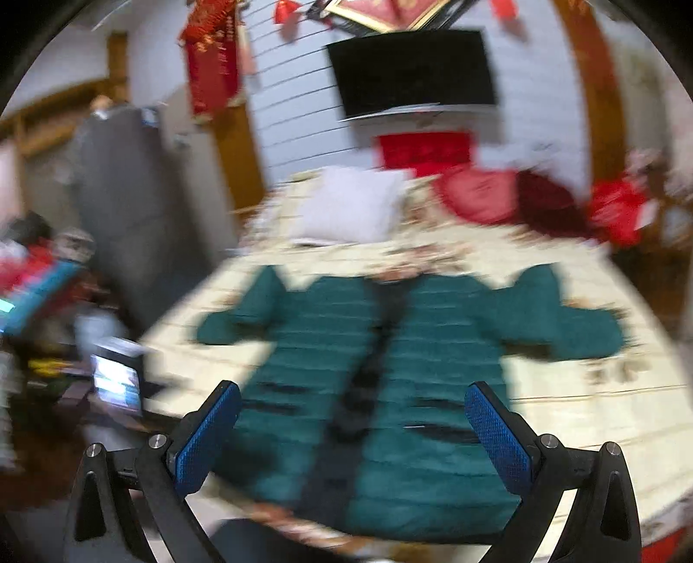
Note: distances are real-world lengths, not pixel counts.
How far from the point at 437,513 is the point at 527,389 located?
0.810ft

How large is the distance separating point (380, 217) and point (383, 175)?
0.204 meters

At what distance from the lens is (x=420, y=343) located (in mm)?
449

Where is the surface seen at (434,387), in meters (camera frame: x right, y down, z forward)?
(0.124, 0.118, 0.365)

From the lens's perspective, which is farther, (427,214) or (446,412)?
(427,214)

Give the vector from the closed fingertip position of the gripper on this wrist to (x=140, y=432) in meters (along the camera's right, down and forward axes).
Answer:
(-0.171, 0.066, 0.022)

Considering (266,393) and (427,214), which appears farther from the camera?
(427,214)

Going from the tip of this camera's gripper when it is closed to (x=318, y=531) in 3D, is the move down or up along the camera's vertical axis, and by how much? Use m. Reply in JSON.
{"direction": "down", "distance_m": 0.214}

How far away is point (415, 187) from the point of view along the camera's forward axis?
3.757 feet

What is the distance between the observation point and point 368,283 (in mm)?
642

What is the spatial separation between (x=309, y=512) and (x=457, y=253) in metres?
0.766

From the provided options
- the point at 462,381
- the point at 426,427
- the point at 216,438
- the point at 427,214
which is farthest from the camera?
the point at 427,214

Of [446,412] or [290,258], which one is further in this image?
[290,258]

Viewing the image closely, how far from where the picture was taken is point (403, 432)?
1.019 feet

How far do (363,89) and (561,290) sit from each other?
1.112m

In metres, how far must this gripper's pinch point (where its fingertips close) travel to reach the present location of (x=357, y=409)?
0.252

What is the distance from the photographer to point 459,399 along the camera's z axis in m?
0.338

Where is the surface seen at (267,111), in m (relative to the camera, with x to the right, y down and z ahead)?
(-0.441, -1.062, 1.122)

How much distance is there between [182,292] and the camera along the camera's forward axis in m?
1.416

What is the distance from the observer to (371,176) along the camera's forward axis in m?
1.014

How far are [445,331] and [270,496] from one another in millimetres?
390

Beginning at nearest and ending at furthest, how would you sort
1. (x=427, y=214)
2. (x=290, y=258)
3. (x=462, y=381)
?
(x=462, y=381), (x=290, y=258), (x=427, y=214)

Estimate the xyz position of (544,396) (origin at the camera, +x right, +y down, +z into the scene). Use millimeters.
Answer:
(304, 140, 320)

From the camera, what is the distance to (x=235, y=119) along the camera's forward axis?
3.783ft

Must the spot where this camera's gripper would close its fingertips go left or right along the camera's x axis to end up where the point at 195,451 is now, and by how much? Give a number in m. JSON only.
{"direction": "left", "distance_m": 0.048}

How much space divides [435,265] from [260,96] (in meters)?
1.310

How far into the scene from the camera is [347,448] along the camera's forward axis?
0.301 meters
